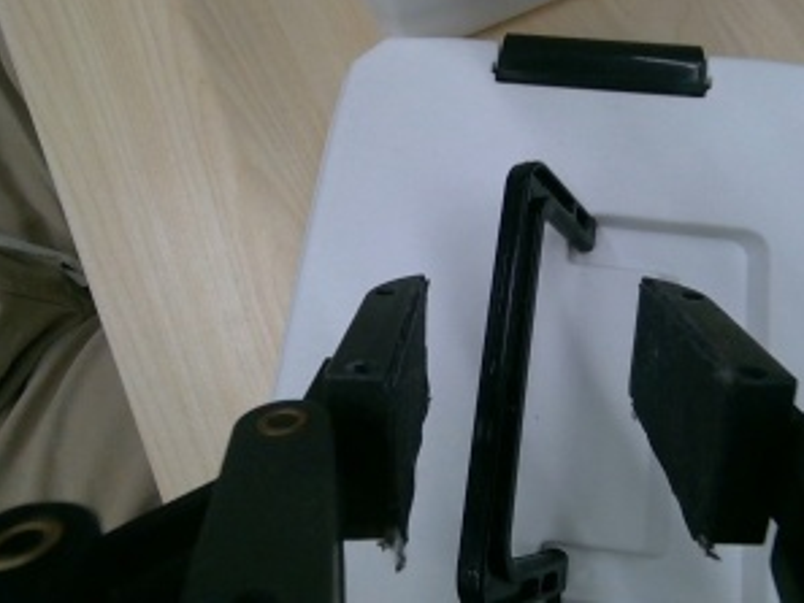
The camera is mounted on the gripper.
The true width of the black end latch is 0.6 inches.
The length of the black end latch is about 2.6 inches.
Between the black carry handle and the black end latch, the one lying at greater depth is the black end latch.
